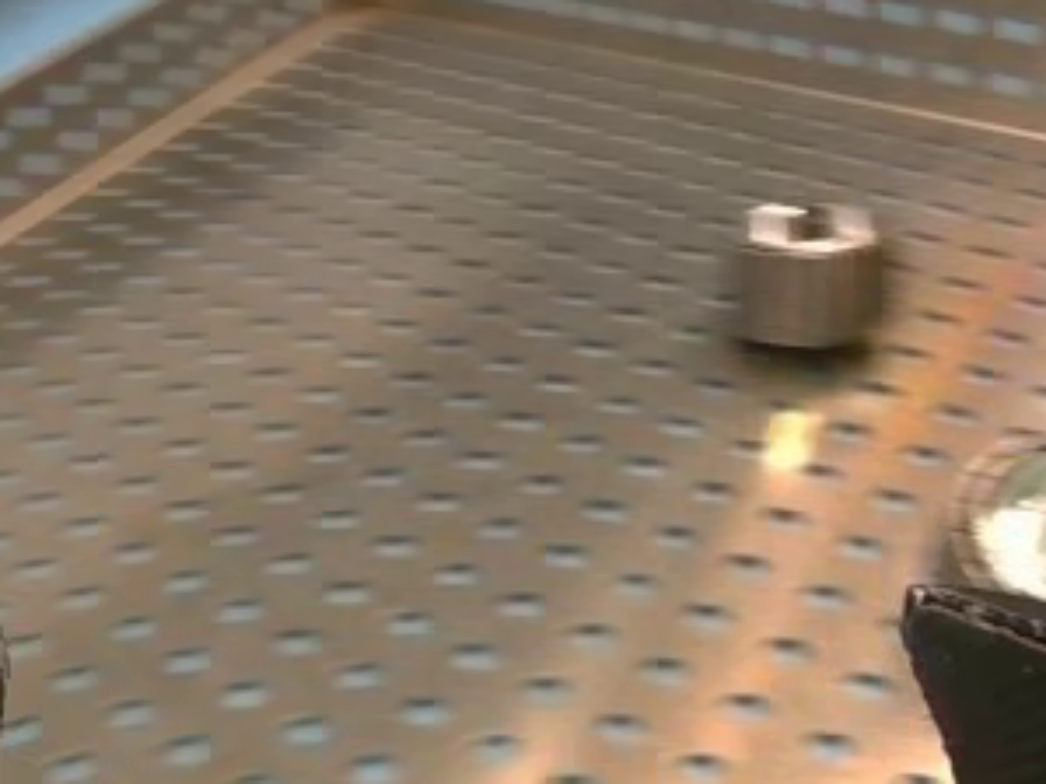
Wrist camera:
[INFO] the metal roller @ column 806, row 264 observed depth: 30.5 cm
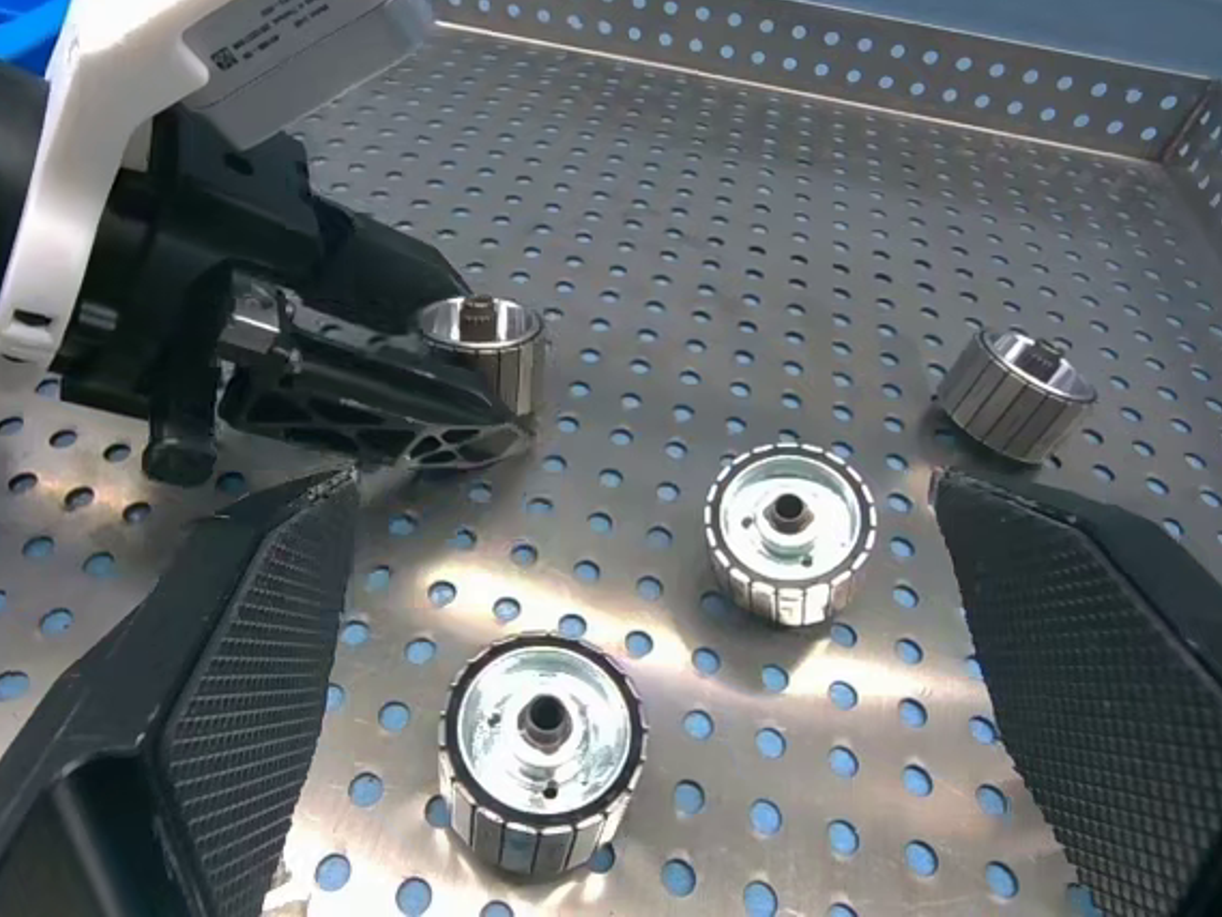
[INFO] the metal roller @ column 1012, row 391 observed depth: 23.3 cm
